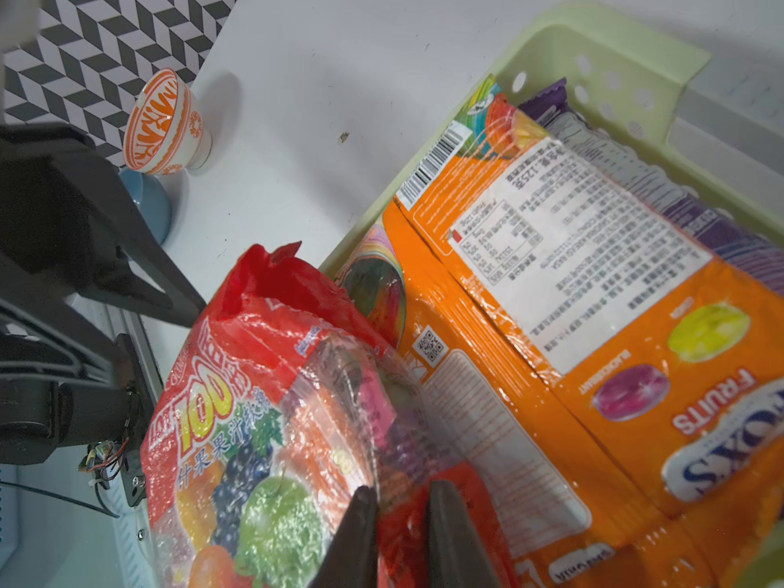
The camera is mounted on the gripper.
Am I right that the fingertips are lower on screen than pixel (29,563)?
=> no
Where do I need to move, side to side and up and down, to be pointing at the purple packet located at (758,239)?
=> 119 mm to the right / 56 mm up
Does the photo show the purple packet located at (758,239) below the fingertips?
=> no
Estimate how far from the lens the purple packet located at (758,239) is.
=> 107 mm
